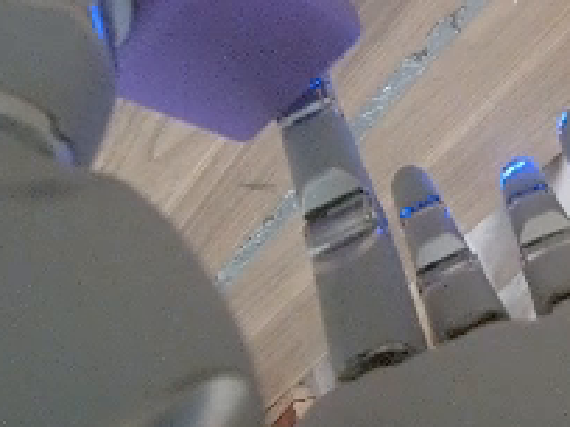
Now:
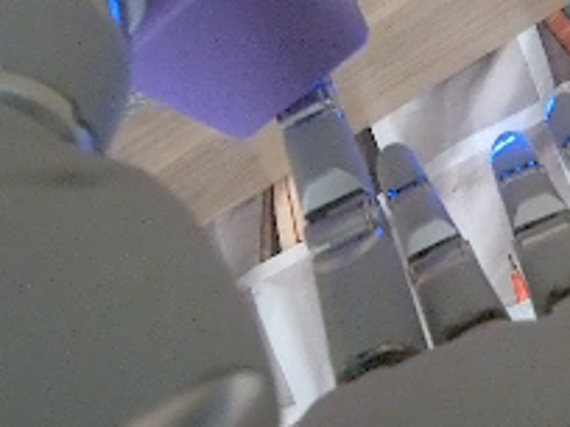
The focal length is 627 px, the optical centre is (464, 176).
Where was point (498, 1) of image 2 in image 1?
[556, 110]
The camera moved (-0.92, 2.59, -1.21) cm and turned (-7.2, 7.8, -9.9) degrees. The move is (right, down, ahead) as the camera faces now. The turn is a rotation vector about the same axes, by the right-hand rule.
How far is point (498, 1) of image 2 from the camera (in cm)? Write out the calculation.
Same point in image 1: (556, 110)
Lens distortion: small, but non-square pixels can throw off triangulation
Depth: about 48.4 cm
